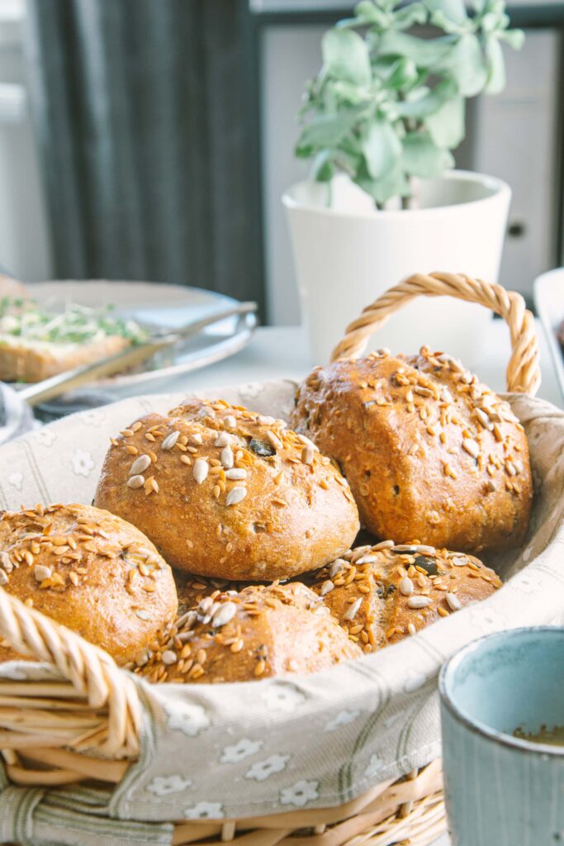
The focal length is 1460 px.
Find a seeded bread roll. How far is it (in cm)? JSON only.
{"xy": [227, 491], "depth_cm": 62.7}
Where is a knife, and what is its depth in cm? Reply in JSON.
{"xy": [122, 358], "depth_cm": 89.4}
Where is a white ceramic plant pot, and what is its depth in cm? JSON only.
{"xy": [394, 254], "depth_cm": 88.8}
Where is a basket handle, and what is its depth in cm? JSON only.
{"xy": [461, 291], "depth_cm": 71.8}
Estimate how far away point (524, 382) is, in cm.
73.1
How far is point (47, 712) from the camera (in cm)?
54.5
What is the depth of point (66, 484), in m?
0.703
